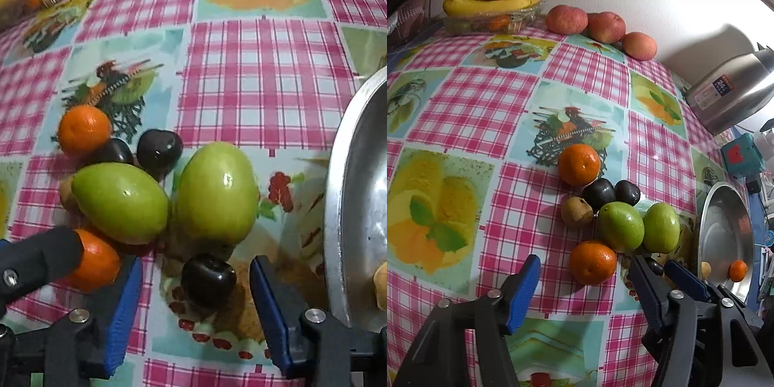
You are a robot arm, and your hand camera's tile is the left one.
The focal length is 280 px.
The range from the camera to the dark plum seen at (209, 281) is 12 centimetres.
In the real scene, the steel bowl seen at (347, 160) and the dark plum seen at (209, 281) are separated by 8 centimetres, point to point.
